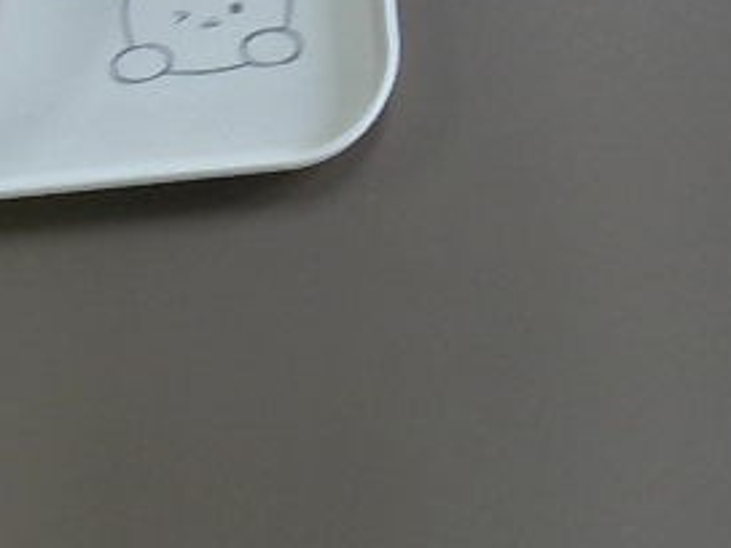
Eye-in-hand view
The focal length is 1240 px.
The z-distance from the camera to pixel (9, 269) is 381 mm.
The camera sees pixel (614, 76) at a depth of 377 mm.
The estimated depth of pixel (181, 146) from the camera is 382 mm.
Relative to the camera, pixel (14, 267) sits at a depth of 381 mm.
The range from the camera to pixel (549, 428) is 359 mm.
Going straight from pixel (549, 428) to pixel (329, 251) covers 82 mm.
